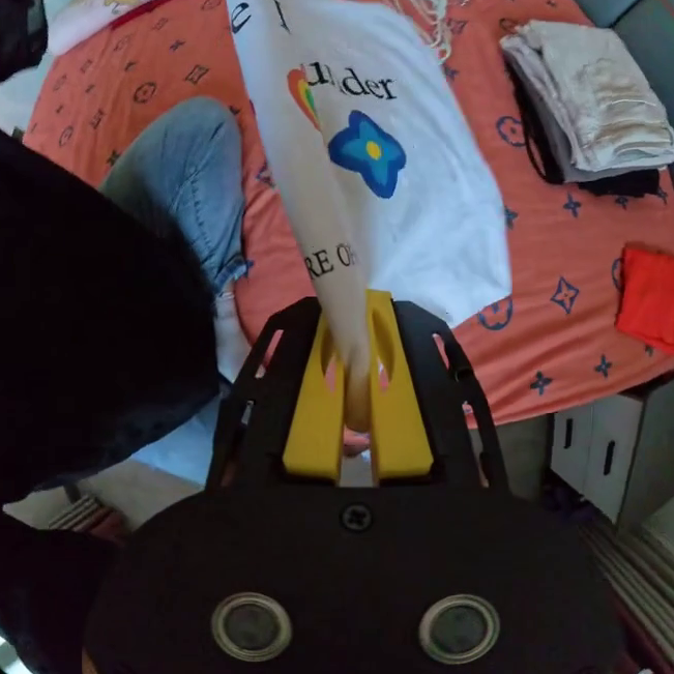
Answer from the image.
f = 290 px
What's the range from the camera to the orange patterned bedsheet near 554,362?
51.2cm.
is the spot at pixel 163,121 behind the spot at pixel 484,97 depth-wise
No.
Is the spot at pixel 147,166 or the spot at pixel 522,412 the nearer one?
The spot at pixel 147,166.
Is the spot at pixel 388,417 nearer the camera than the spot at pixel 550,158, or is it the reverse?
The spot at pixel 388,417.
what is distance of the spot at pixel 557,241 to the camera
48.6cm.
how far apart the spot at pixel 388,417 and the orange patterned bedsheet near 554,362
62.3cm.
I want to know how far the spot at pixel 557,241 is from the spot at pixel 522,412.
36.9cm.
